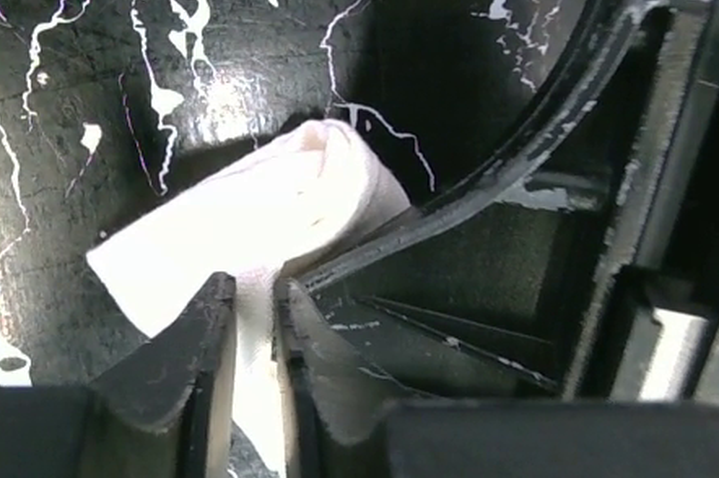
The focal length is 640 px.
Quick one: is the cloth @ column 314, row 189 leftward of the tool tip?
no
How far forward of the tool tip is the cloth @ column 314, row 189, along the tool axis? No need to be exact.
The cloth @ column 314, row 189 is 0.02 meters ahead.
